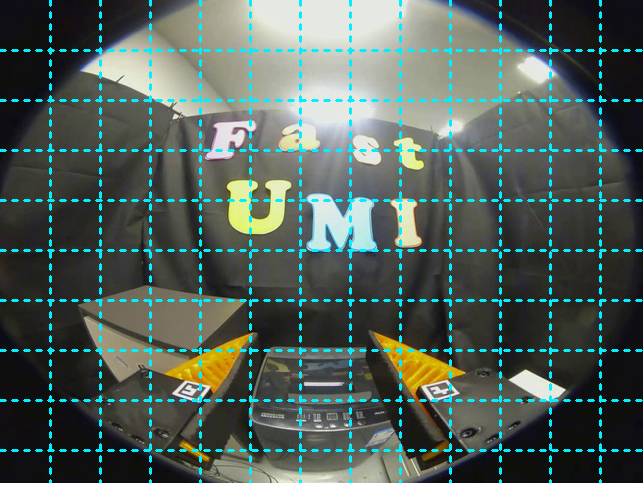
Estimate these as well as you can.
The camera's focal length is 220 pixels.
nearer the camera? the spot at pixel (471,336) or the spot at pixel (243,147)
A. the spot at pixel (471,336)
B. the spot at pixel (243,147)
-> A. the spot at pixel (471,336)
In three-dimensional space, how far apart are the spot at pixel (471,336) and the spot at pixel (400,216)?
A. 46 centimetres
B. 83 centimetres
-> B. 83 centimetres
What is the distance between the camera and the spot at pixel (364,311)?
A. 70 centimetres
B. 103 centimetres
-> B. 103 centimetres
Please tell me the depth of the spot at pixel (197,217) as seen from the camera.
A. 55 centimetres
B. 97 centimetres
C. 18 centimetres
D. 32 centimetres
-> B. 97 centimetres
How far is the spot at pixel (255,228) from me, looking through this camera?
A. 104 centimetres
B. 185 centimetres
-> A. 104 centimetres
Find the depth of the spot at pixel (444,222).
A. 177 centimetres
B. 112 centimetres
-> B. 112 centimetres
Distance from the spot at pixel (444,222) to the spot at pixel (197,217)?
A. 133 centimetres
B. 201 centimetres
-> A. 133 centimetres
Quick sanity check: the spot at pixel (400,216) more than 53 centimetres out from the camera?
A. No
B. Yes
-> B. Yes
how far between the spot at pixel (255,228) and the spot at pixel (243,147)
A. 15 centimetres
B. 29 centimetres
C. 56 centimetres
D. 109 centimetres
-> C. 56 centimetres
